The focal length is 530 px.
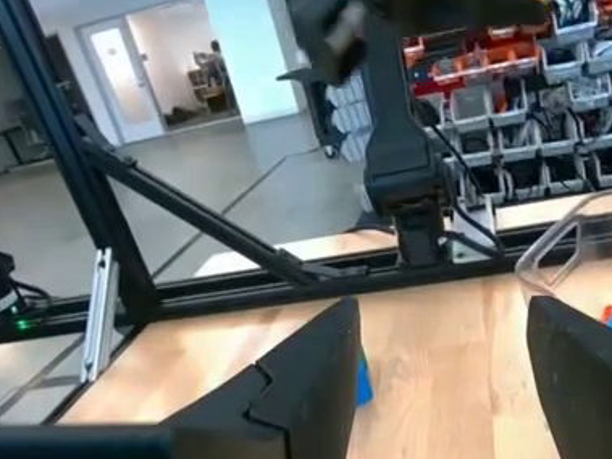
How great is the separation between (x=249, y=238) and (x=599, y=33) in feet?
5.82

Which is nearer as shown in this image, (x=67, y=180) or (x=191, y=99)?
(x=67, y=180)

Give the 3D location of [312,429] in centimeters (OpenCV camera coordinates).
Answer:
(0.1, 2.6, 6.9)

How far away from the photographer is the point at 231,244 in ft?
2.02

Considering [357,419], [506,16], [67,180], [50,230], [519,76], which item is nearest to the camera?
[506,16]

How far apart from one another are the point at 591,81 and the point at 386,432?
1890 mm

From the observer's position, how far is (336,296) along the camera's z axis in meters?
0.61

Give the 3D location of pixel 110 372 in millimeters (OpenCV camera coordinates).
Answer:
(-209, 156, 607)

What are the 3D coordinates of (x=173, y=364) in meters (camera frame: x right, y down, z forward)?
(-0.137, 0.143, 0.582)

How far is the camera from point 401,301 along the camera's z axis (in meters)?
0.56

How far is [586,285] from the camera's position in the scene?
47.6 cm

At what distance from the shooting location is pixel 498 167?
6.666 ft

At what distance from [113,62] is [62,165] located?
4853 millimetres

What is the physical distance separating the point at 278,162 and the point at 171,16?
6.155ft

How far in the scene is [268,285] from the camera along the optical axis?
0.65 meters

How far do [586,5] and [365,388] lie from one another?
1.85m

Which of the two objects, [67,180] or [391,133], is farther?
[67,180]

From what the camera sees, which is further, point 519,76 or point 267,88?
point 267,88

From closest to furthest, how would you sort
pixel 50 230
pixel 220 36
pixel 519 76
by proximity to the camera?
pixel 519 76 < pixel 50 230 < pixel 220 36

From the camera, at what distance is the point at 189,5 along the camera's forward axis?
191.39 inches

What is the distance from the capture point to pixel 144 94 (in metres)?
5.04

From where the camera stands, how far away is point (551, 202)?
0.66m

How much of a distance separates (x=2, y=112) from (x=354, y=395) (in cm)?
538.0
